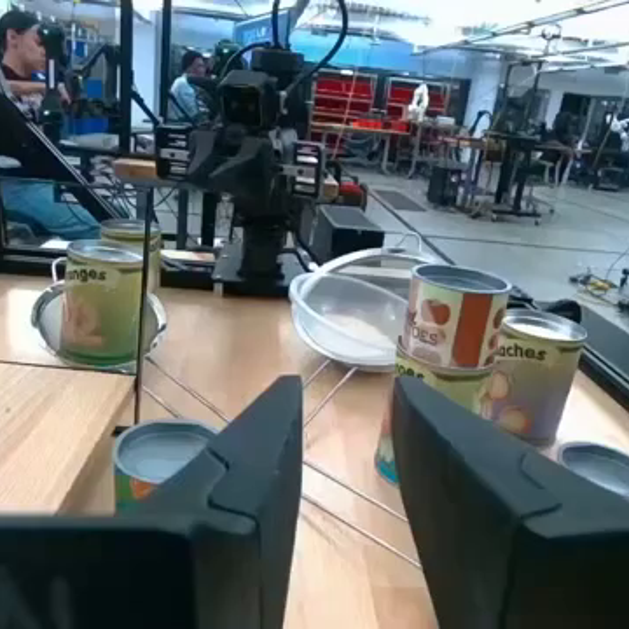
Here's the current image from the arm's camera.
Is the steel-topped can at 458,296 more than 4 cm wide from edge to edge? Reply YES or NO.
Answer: YES
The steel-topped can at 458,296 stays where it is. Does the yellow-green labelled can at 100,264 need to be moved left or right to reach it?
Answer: Right
